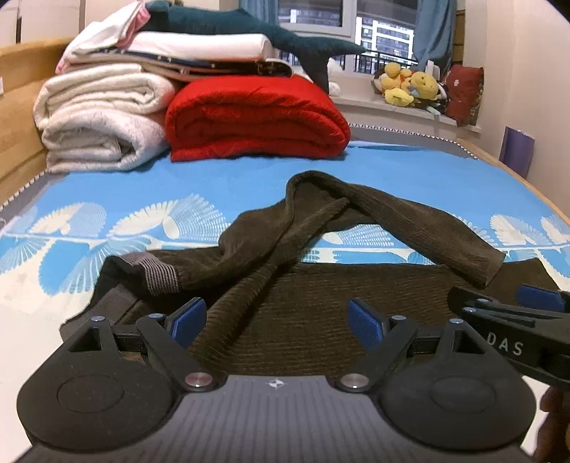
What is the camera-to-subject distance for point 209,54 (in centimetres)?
67.1

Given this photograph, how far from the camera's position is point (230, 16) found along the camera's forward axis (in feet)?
2.29

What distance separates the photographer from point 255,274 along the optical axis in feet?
1.23

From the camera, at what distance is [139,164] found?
0.73m

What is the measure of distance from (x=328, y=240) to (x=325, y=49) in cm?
70.4

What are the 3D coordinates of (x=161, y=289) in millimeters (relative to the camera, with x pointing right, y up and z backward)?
(-138, -59, -288)

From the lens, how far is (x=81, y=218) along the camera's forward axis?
519 millimetres

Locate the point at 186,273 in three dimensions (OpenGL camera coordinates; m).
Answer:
(-0.112, -0.042, -0.308)

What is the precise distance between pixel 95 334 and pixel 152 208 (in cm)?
53.1

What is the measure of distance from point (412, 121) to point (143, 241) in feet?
4.46

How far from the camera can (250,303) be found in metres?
0.34

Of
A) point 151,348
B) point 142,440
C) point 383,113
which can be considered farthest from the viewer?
point 383,113

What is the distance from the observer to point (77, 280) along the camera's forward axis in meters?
0.36

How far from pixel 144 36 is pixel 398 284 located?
1057mm

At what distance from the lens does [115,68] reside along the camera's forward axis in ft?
2.02

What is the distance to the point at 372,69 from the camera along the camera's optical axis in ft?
5.65

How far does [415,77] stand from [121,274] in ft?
5.16

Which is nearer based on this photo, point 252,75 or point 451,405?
point 451,405

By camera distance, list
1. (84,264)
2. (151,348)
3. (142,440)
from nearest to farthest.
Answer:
(142,440), (151,348), (84,264)

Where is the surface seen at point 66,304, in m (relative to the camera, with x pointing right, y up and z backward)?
(-0.341, -0.105, -0.317)

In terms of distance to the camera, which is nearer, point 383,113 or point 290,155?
point 290,155

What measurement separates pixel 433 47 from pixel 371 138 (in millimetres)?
1188
